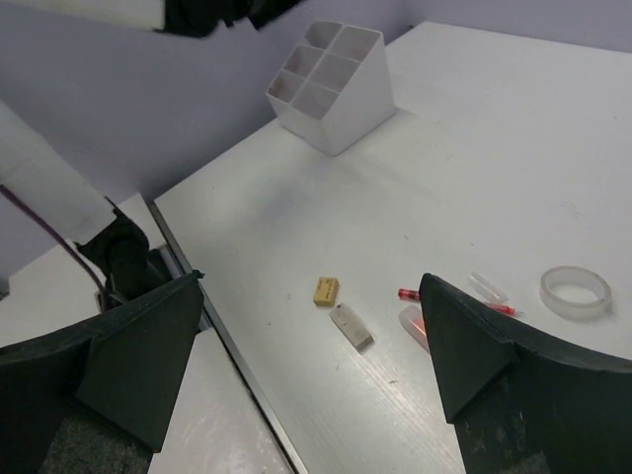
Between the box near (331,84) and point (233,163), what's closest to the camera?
box near (331,84)

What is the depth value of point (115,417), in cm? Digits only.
8.9

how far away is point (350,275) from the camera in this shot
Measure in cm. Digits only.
46.6

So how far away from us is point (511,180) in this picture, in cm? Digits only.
48.1

